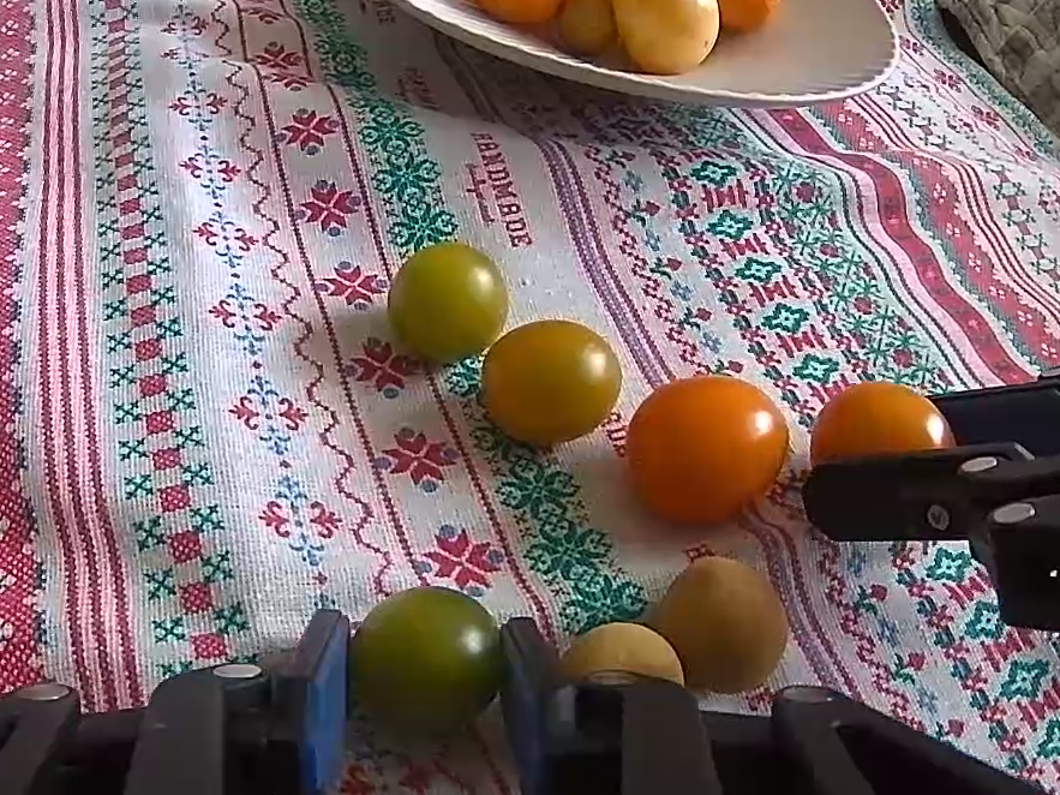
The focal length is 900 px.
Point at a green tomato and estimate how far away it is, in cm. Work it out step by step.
Position in the image: (445, 297)
Edge pixels: (389, 318), (504, 285)
Apparent span = sqrt((504 - 389)^2 + (318 - 285)^2) = 120 px
Real span: about 2.8 cm
Depth = focal length * real span / apparent span = 900 * 2.8 / 120 = 21.0 cm
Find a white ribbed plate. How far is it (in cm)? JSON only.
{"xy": [832, 42], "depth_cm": 29.3}
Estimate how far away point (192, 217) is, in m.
0.231
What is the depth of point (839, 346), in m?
0.237
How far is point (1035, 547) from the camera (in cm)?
10.8
